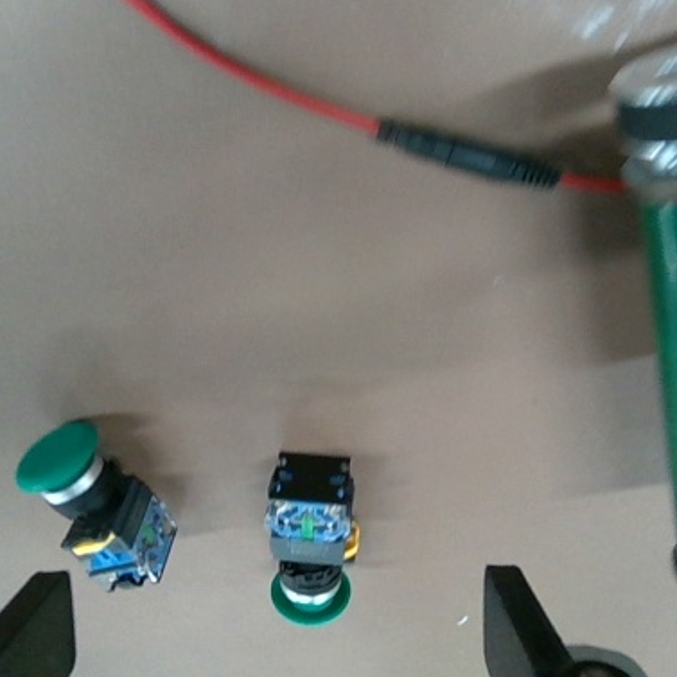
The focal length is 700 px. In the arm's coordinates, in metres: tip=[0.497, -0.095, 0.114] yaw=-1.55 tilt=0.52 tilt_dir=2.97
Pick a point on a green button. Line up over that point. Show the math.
Green button: pixel (60, 457)
Going straight down, the gripper lands at: (332, 300)
Gap right in the image ~ -0.116 m
Gap up in the image ~ -0.071 m
Image right, in the arm's axes = (cos(yaw), sin(yaw)) = (cos(-1.55), sin(-1.55)) = (0.021, -1.000)
Image up, in the arm's axes = (-sin(yaw), cos(yaw)) = (1.000, 0.021)
Move = gap right * image right + gap up * image up = -0.116 * (0.021, -1.000) + (-0.071) * (1.000, 0.021) = (-0.073, 0.115) m
Target = tip + move = (0.497, -0.095) + (-0.073, 0.115) = (0.424, 0.020) m
Length of the move = sqrt((-0.073)**2 + 0.115**2) = 0.136 m
Lined up to begin with (within 0.02 m)? 0.136 >= 0.02, so no
